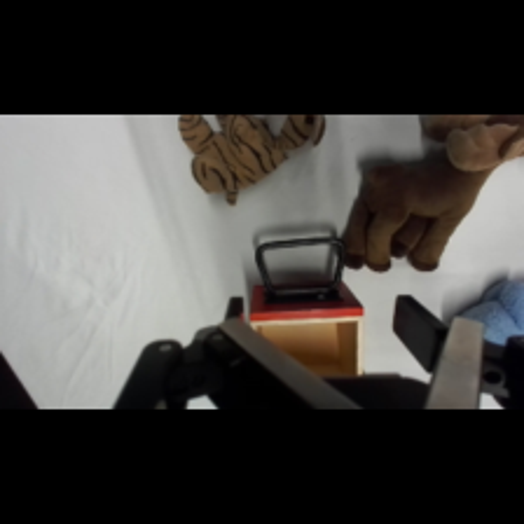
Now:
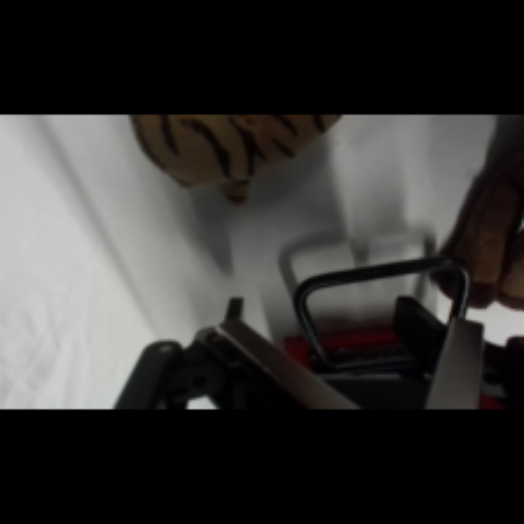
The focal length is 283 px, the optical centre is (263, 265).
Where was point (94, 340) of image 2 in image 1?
[146, 276]
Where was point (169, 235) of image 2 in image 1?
[195, 218]
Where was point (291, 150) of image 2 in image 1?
[254, 180]
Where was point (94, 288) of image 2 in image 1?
[151, 245]
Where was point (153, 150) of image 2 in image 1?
[198, 177]
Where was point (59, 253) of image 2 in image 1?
[137, 224]
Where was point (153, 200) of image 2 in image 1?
[189, 199]
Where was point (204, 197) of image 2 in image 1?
[215, 200]
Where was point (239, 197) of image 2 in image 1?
[233, 201]
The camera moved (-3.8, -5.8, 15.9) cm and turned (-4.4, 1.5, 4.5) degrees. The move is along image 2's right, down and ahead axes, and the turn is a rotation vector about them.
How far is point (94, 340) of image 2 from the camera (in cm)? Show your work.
Same point in image 1: (146, 276)
Lens distortion: small
Corrected for the turn = (146, 276) rotated by (4.4, -1.5, -4.5) degrees = (138, 264)
Disparity in y = 264 - 340 = -76 px
Pixels from centre = 264 - 265 = -1 px
Depth = (focal length * move down - pixels from centre * move ahead) / disparity = (283 * (-5.8) - (-1) * 15.9) / (-76) = (-1641.4 - (-15.9)) / (-76) = -1625.5 / (-76) = 21.4 cm
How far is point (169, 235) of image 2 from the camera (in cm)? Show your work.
Same point in image 1: (195, 218)
Lens distortion: small
Corrected for the turn = (195, 218) rotated by (4.4, -1.5, -4.5) degrees = (182, 201)
Disparity in y = 201 - 235 = -34 px
Pixels from centre = 201 - 265 = -64 px
Depth = (focal length * move down - pixels from centre * move ahead) / disparity = (283 * (-5.8) - (-64) * 15.9) / (-34) = (-1641.4 - (-1017.6)) / (-34) = -623.8 / (-34) = 18.3 cm
